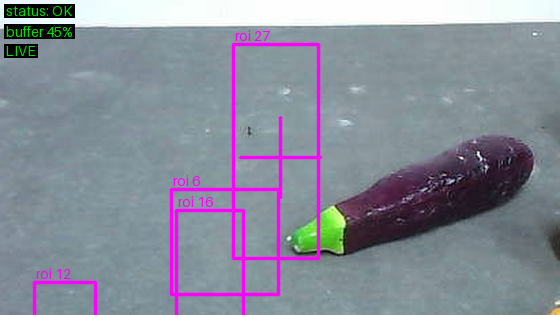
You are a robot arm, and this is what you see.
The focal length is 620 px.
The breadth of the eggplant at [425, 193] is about 39 mm.
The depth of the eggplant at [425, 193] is 357 mm.
